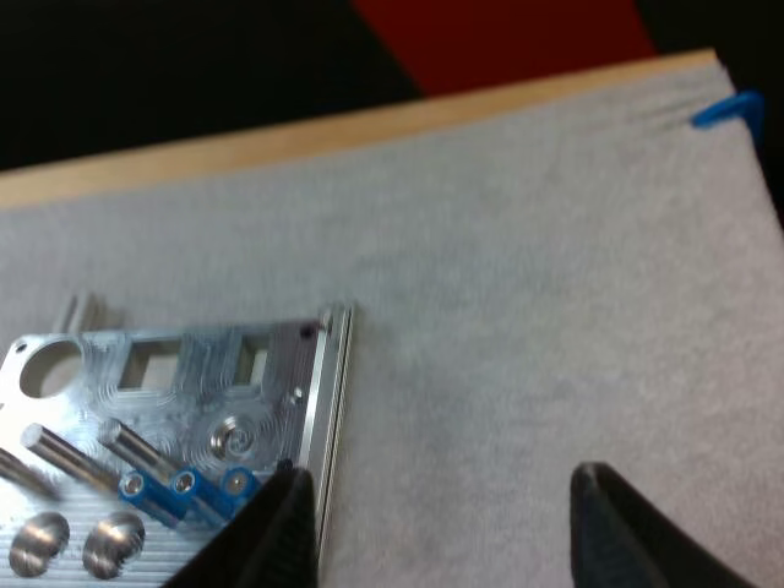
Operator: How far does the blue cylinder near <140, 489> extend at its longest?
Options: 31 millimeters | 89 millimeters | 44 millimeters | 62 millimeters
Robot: 44 millimeters
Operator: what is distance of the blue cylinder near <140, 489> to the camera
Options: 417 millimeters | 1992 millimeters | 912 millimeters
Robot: 417 millimeters
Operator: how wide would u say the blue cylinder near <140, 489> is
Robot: 19 millimeters.
